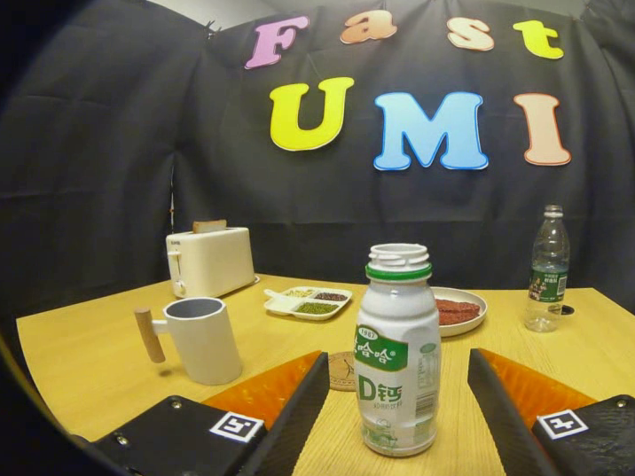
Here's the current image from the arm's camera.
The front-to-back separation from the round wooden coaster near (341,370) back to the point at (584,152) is 0.240 m.
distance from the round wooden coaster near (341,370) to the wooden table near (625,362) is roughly 0.377 m
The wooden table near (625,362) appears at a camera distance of 0.170 m.
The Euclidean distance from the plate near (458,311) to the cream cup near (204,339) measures 0.408 m.
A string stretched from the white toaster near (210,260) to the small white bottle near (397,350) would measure 0.580 m.
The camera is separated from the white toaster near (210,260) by 0.645 m.
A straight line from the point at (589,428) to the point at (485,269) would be 0.812 m long.
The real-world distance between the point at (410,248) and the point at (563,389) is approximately 0.121 m.
